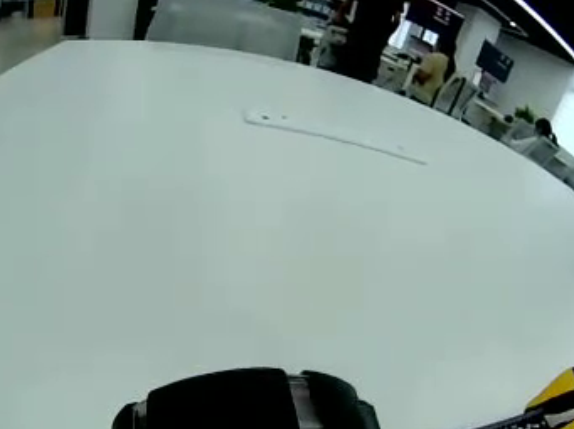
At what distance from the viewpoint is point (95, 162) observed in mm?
284

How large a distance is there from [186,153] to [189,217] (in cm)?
10.0

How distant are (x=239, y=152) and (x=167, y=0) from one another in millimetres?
933

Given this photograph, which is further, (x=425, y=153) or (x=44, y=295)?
(x=425, y=153)

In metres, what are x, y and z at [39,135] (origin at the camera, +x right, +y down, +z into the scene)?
(-0.257, -0.096, 0.306)

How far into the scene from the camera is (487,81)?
4991 mm

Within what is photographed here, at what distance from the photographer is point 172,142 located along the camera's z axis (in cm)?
34.3

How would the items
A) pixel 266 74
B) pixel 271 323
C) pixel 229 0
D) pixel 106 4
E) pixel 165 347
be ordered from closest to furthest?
pixel 165 347 → pixel 271 323 → pixel 266 74 → pixel 229 0 → pixel 106 4

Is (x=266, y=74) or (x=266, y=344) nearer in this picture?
(x=266, y=344)

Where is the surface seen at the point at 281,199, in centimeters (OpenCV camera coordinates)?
(-0.4, -1.3, 30.3)

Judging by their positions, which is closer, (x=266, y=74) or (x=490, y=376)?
(x=490, y=376)

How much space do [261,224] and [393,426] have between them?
169 millimetres

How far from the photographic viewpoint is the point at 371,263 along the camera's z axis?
0.265 m

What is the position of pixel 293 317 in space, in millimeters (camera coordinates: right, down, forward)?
(4, 60, 204)

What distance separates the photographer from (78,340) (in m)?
0.152

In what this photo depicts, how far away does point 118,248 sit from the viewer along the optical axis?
211 millimetres

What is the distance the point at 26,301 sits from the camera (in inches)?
6.25

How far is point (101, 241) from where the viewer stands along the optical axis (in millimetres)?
212

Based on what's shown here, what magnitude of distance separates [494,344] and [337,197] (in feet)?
0.620

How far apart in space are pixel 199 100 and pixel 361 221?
0.284 m

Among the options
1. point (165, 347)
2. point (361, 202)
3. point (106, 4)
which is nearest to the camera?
point (165, 347)

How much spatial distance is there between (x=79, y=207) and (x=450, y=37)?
6.032 metres

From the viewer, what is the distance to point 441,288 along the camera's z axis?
26.5 cm
